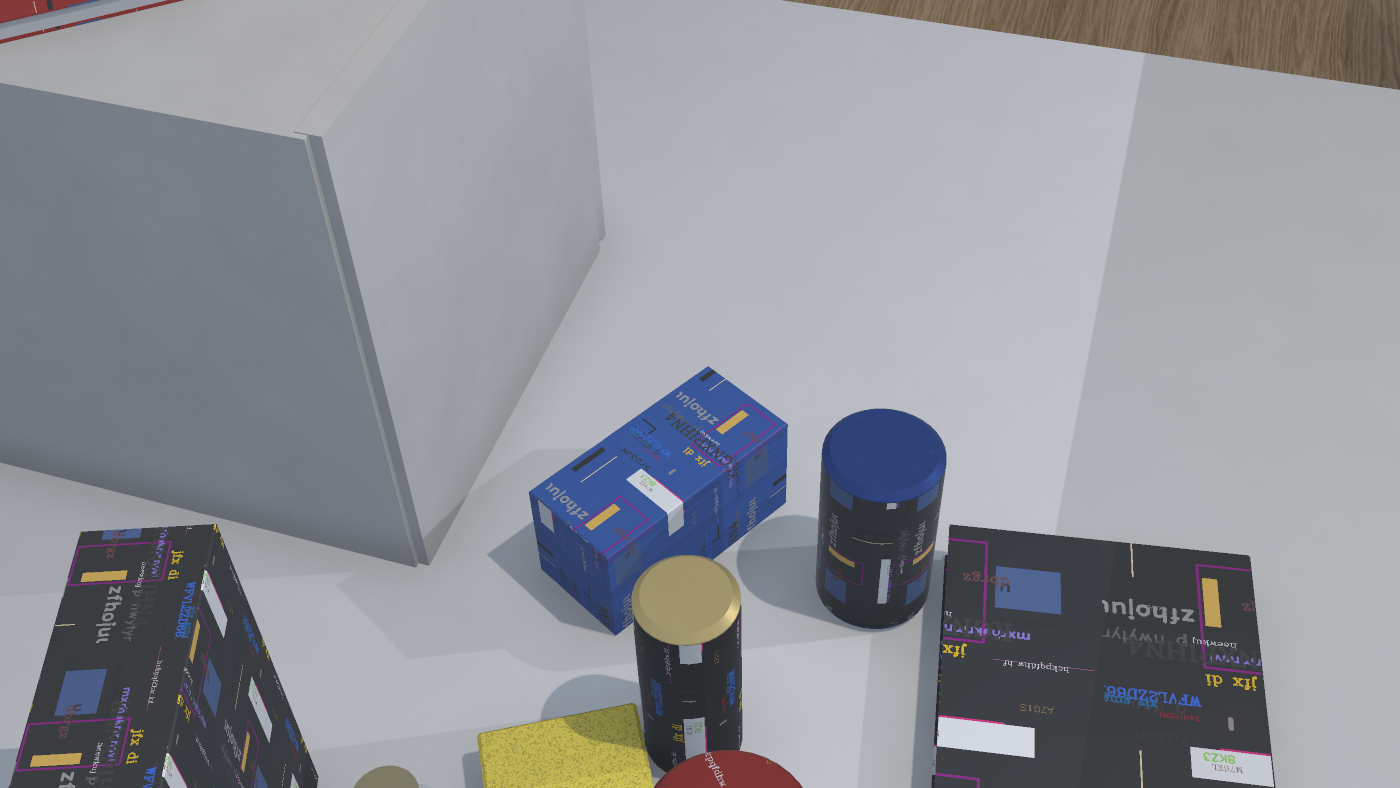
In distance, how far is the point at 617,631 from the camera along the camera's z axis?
0.887 metres

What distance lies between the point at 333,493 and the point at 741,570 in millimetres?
242

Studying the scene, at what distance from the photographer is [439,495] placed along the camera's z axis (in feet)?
3.018

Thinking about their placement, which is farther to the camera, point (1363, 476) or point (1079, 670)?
point (1363, 476)

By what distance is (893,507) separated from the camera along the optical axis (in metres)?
0.804

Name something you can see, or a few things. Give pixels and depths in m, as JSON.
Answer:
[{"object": "box", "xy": [660, 493], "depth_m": 0.866}]

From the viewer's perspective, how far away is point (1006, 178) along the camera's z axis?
1164mm

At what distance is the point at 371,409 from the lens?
82.6 centimetres

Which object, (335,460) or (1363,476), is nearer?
(335,460)

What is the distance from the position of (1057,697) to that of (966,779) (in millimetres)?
72

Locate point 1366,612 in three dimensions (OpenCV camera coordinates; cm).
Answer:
(38.2, 12.5, 88.8)

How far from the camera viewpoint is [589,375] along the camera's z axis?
103.3 centimetres

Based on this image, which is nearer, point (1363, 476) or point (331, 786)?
point (331, 786)

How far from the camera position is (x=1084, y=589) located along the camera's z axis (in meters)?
0.867

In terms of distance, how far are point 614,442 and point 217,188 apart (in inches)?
10.61

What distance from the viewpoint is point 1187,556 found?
0.881 metres

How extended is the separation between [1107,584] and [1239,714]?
10.0 cm

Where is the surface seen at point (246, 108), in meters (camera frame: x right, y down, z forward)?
(-0.209, -0.131, 0.713)
